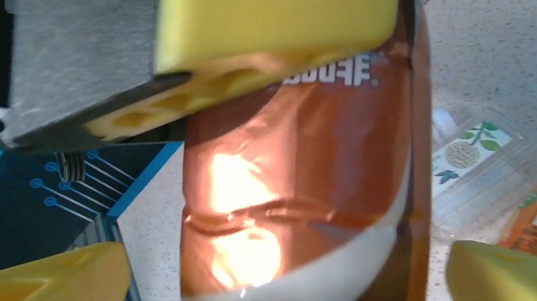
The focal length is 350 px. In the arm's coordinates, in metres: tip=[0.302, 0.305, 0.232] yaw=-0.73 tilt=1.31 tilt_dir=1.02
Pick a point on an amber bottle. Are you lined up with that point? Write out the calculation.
Amber bottle: pixel (297, 179)
Spot straight below the gripper: (285, 259)
Error right in the picture ≈ 0.022 m
Error up in the picture ≈ -0.004 m
Picture right, in the arm's axes = (cos(yaw), sin(yaw)) = (cos(-0.73), sin(-0.73)) = (0.745, -0.667)
Picture up, in the arm's axes = (-sin(yaw), cos(yaw)) = (0.667, 0.745)
Move = error right * picture right + error up * picture up = 0.022 * (0.745, -0.667) + (-0.004) * (0.667, 0.745) = (0.014, -0.018) m
Goal = tip + move = (0.302, 0.305) + (0.014, -0.018) = (0.316, 0.287) m
Length of the move = sqrt(0.014^2 + (-0.018)^2) = 0.023 m
Lined up (within 0.02 m)? 0.023 >= 0.02, so no
